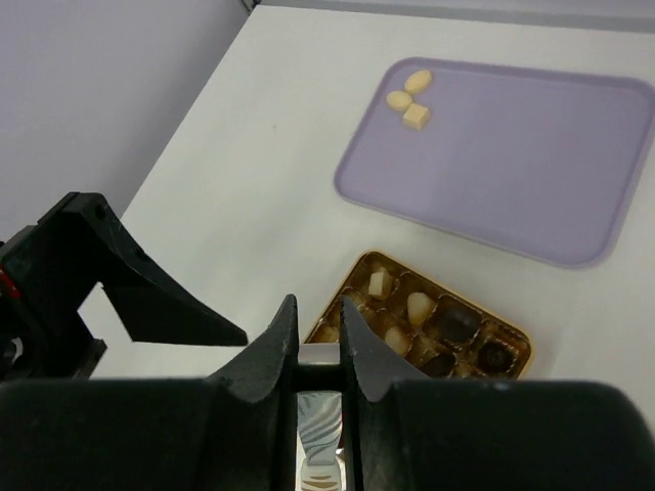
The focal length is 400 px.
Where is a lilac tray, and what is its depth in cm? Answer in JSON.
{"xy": [524, 163], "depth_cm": 43.6}
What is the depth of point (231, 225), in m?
0.565
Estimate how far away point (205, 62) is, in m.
0.749
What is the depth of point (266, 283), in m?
0.508
